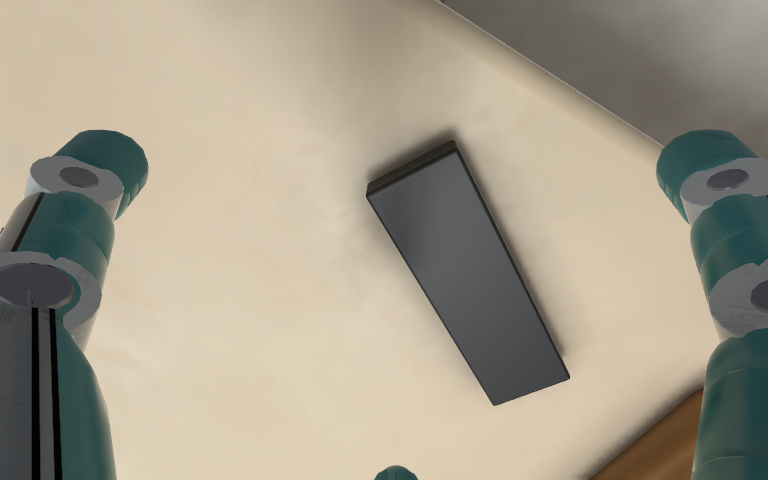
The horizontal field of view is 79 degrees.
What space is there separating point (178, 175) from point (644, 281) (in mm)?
262

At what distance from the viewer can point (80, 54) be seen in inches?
8.49

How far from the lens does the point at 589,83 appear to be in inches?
29.94

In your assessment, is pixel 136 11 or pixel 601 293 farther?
pixel 601 293

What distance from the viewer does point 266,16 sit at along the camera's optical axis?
20.6 cm

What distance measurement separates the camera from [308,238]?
10.10 inches

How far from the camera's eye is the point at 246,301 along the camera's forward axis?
0.908 ft

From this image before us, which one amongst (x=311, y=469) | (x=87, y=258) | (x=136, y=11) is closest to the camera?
(x=87, y=258)

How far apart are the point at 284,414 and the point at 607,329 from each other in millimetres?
217

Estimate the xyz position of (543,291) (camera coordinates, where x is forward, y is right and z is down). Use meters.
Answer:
(0.268, 0.092, 0.030)

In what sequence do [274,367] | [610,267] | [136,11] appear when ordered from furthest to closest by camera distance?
[274,367], [610,267], [136,11]

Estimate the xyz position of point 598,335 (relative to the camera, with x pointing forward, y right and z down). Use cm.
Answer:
(28.2, 13.0, 5.8)

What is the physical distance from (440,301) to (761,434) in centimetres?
20.1

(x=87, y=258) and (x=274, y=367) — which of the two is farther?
(x=274, y=367)

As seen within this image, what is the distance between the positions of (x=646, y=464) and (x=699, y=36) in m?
0.705

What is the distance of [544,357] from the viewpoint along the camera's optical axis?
0.267 metres

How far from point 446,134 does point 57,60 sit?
187mm

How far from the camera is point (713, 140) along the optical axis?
0.101 m

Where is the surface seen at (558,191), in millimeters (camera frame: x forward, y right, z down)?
(240, 90, -25)

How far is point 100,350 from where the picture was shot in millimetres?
297

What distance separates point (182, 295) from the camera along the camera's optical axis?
27.6 centimetres

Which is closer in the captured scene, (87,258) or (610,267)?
(87,258)

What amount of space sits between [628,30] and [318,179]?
2.303 feet
